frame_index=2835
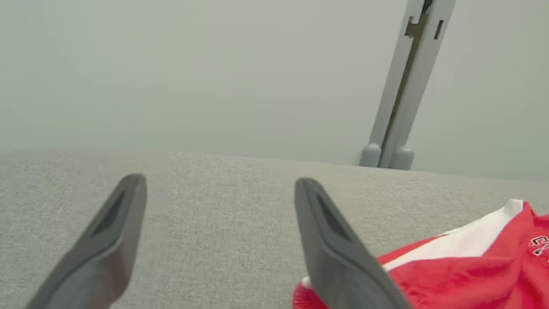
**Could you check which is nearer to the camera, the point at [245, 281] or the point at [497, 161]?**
the point at [245, 281]

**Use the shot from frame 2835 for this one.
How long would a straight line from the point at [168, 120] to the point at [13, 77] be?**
33.9cm

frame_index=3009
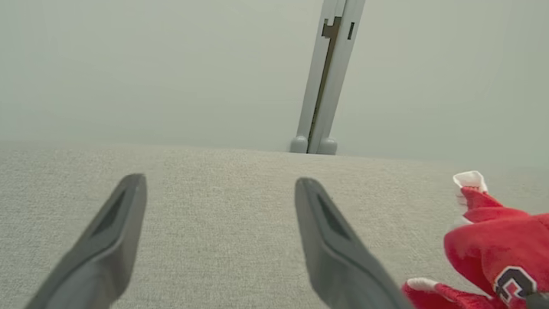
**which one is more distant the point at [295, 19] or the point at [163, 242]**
the point at [295, 19]

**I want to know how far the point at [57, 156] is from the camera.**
39.0cm

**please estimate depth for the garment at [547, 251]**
20.3cm

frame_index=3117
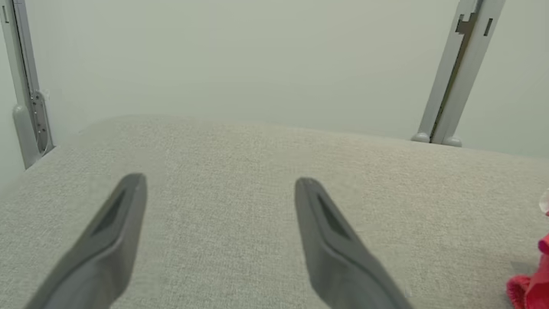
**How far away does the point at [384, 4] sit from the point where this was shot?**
82.2cm

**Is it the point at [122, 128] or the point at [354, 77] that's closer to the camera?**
the point at [122, 128]

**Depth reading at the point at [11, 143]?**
77.8cm

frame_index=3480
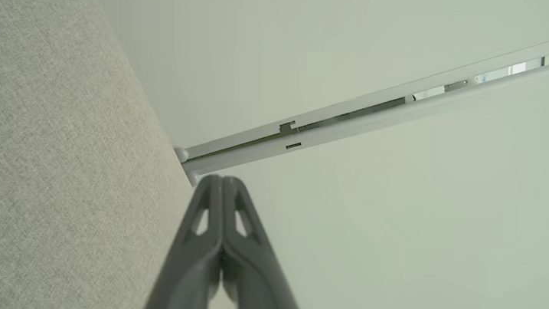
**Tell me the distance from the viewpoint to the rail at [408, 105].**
82.3cm

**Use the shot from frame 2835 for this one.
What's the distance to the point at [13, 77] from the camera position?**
70.7cm

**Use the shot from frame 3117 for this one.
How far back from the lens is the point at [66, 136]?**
96.3cm

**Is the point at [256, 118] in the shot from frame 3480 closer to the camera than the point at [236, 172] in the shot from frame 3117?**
no

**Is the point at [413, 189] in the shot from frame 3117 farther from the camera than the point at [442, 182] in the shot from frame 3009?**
no

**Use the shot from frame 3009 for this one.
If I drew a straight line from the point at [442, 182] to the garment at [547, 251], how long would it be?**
29.8cm

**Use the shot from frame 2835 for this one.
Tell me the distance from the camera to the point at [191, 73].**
75.1cm

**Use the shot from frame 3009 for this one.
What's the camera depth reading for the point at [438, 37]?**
85.9cm

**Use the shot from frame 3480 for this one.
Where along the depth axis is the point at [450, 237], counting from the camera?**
98.1cm

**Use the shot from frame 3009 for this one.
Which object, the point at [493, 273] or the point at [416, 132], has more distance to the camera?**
the point at [416, 132]

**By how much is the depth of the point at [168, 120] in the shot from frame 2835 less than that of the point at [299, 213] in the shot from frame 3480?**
15.7cm

